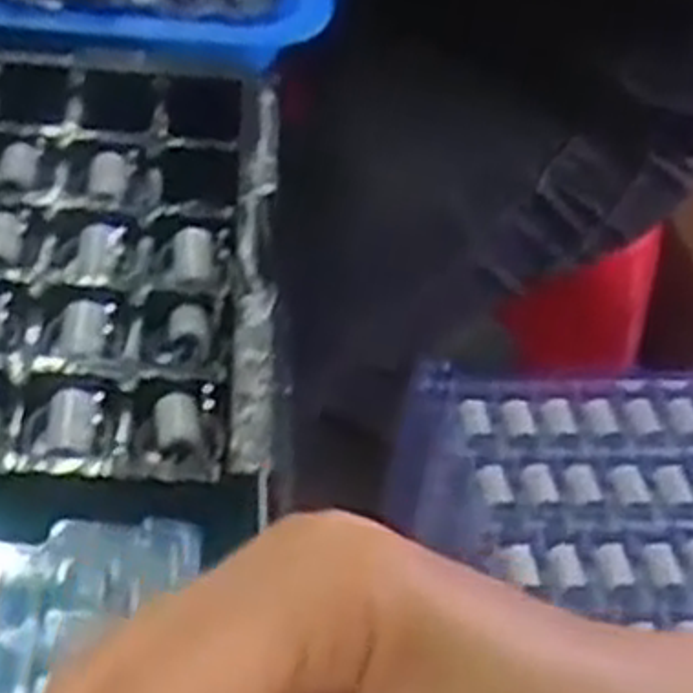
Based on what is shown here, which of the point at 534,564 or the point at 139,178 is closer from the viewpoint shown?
the point at 139,178

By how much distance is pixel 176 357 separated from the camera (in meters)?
0.405

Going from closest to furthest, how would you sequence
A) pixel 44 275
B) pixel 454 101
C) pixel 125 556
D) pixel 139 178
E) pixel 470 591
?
pixel 470 591
pixel 125 556
pixel 44 275
pixel 139 178
pixel 454 101

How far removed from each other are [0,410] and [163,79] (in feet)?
0.558

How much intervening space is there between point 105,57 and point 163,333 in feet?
0.459

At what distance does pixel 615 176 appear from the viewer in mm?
872

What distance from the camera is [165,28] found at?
1.725ft

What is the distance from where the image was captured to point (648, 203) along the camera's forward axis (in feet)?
2.917

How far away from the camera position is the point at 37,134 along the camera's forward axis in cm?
46.9

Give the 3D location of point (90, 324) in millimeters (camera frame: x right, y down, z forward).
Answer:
(-78, -7, 407)

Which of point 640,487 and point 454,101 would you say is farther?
point 454,101

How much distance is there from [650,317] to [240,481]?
2.846ft

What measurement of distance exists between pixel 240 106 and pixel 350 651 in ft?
1.054

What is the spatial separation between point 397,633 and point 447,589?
18 millimetres

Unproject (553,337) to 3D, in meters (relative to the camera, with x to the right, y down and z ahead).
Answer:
(0.171, -0.007, 1.168)

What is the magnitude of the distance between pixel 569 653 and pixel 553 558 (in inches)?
13.72

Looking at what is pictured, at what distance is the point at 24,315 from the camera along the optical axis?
0.414 metres

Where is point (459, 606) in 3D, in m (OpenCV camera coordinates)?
(0.018, 0.043, 0.225)

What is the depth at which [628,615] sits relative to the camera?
57.3 centimetres

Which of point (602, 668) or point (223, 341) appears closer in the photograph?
point (602, 668)

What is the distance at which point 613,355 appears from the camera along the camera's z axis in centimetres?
119.9

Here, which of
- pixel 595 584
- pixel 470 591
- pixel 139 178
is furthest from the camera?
pixel 595 584

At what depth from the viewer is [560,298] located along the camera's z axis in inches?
44.89
